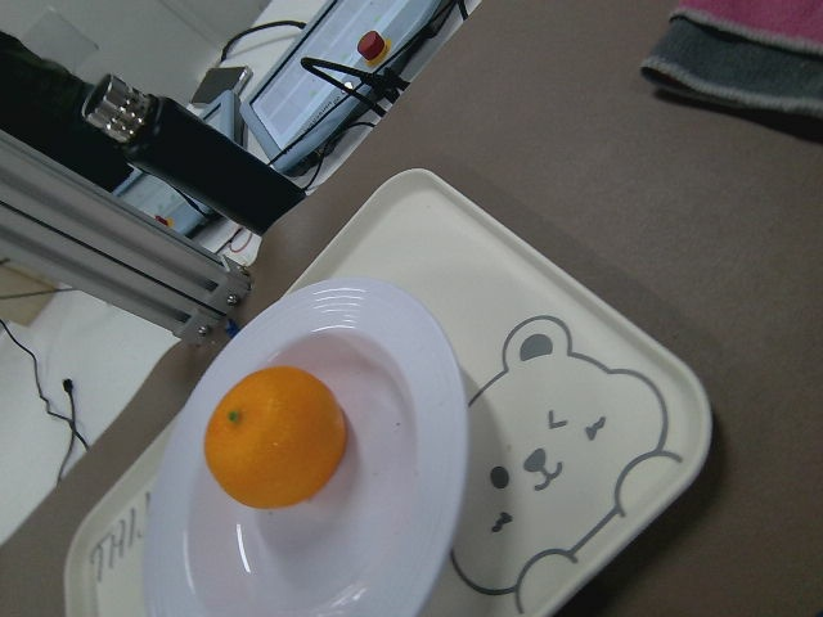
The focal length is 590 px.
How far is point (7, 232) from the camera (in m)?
0.35
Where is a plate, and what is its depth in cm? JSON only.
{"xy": [361, 549], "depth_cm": 29.8}
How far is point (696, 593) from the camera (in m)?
0.21
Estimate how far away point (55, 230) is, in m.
0.37
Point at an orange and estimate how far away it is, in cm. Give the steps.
Location: (275, 431)
Edge pixels: (225, 489), (327, 387)
Span in the image = sqrt((327 - 225)^2 + (489 - 387)^2) = 144 px
Actual span ≈ 7.4 cm
Depth = focal length * actual span / span in the image = 590 * 7.4 / 144 = 30.3 cm
